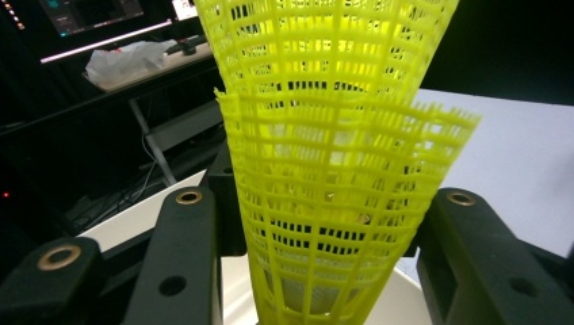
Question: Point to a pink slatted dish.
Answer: I'd need a view that shows the pink slatted dish, and this one doesn't.

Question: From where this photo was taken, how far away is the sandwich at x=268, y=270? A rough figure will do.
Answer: This image doesn't seem to have a sandwich in it.

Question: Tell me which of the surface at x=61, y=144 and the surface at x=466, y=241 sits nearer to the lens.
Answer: The surface at x=466, y=241

